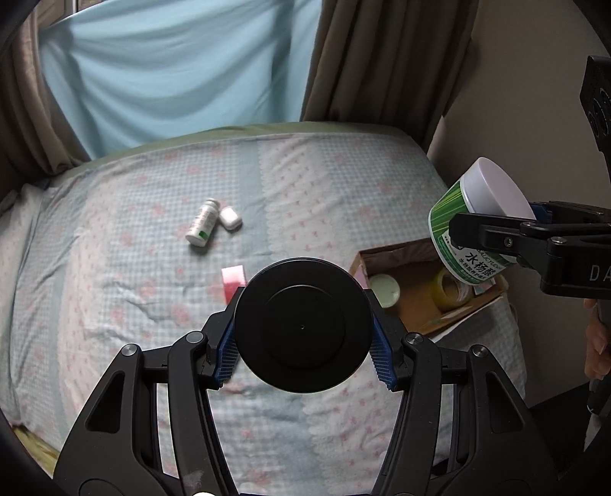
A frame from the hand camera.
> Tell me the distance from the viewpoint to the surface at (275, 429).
29.7 centimetres
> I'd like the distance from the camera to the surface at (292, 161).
65.1 centimetres
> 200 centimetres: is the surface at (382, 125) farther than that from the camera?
nope
